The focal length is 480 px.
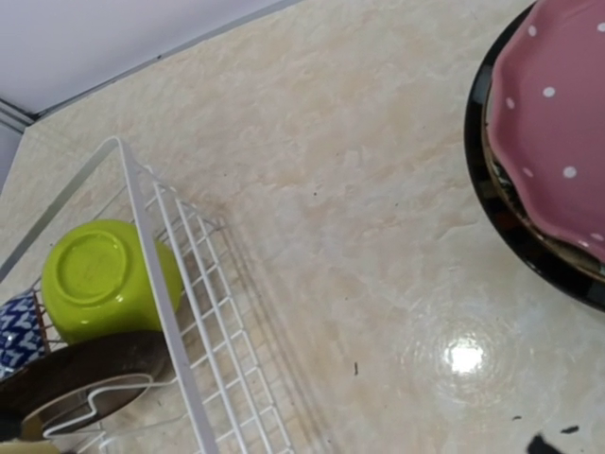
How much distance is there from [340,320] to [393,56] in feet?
0.70

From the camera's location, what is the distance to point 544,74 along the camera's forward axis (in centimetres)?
23.9

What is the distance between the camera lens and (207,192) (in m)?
0.44

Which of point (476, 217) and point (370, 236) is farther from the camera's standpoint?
point (370, 236)

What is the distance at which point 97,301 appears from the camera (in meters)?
0.32

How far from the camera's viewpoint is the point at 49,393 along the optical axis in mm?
271

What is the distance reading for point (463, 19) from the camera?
0.35 metres

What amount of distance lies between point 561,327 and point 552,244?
5.8cm

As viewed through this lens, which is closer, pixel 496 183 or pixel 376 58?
pixel 496 183

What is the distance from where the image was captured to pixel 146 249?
27.0 centimetres

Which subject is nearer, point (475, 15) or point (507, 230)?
point (507, 230)

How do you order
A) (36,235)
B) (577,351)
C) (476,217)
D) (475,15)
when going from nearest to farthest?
1. (577,351)
2. (476,217)
3. (475,15)
4. (36,235)

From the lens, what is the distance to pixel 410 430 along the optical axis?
26.3cm

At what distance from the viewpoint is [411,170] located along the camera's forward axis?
1.070 ft

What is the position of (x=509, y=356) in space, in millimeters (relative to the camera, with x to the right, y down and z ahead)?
(117, 71, 248)

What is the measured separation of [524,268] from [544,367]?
57mm

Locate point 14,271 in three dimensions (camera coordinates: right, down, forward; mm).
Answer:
(-407, 64, 632)

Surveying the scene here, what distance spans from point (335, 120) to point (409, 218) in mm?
114

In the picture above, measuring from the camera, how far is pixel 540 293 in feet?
0.82

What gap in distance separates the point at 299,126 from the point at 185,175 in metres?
0.14

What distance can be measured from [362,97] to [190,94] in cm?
22.9

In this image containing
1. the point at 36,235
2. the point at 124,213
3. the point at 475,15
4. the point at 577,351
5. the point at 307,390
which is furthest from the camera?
the point at 124,213

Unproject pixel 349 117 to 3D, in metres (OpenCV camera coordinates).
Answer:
(0.041, -0.087, 0.376)
